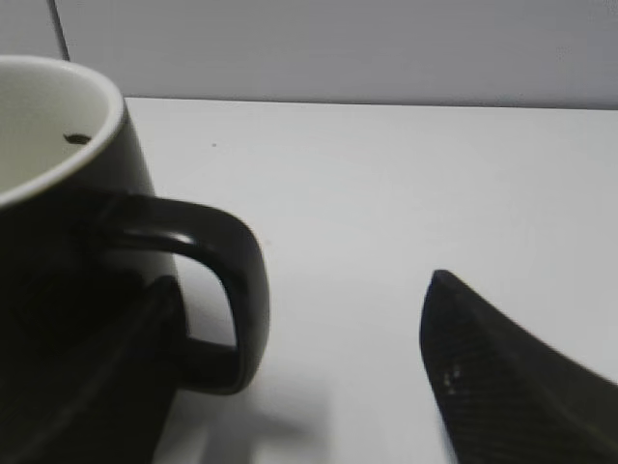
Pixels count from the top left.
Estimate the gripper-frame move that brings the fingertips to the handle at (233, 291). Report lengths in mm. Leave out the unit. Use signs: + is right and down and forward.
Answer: (-15, -21, -20)
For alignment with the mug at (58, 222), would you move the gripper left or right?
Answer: left
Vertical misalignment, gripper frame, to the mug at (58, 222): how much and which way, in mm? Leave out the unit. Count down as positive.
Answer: -36
